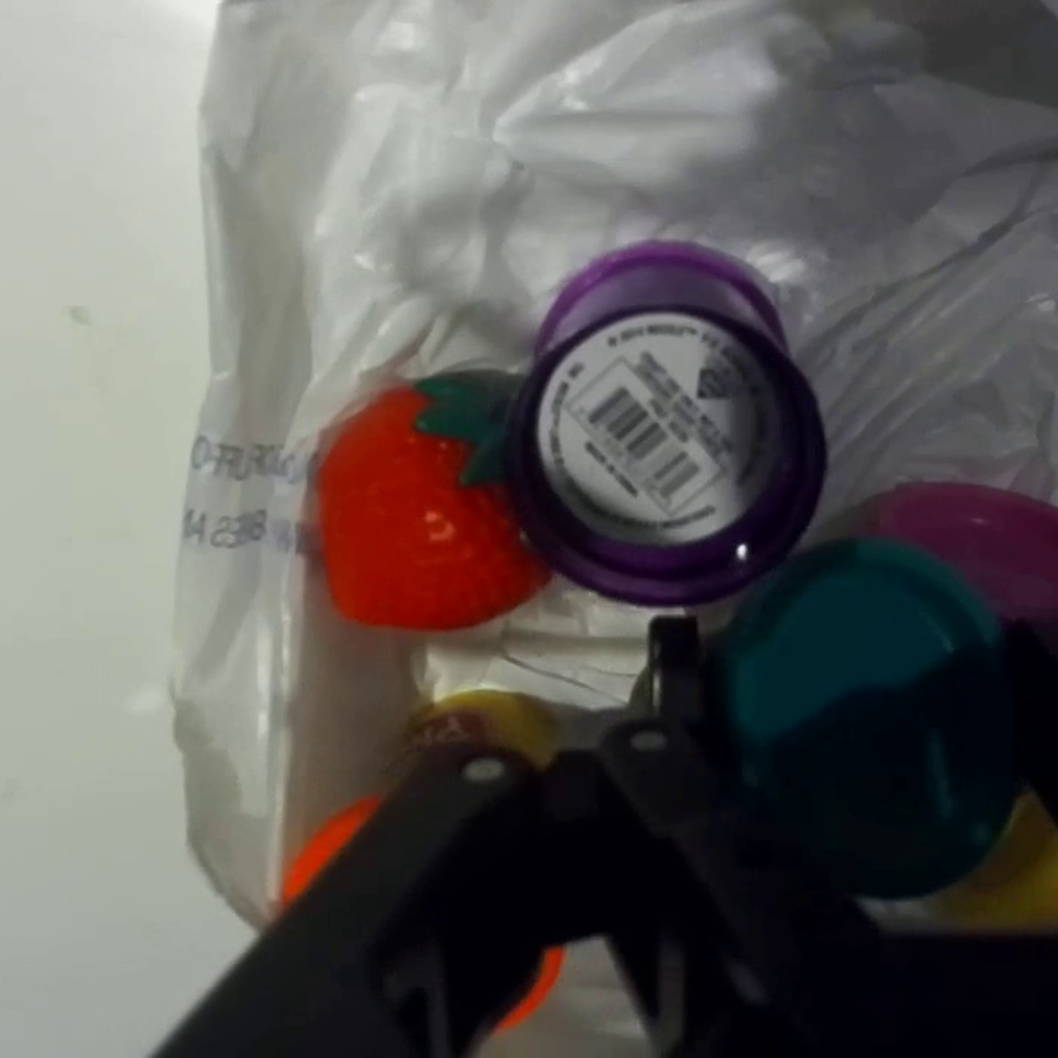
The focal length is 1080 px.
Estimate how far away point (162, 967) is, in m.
0.282
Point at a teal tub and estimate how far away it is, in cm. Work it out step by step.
Location: (873, 691)
Edges: (842, 539), (887, 898)
Size in the image = sqrt((887 - 842)**2 + (898 - 539)**2) = 362 px
True size ~ 5.1 cm
Depth = focal length * true size / size in the image = 1080 * 5.1 / 362 = 15.2 cm
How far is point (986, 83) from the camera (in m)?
0.173
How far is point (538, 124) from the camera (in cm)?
17.1
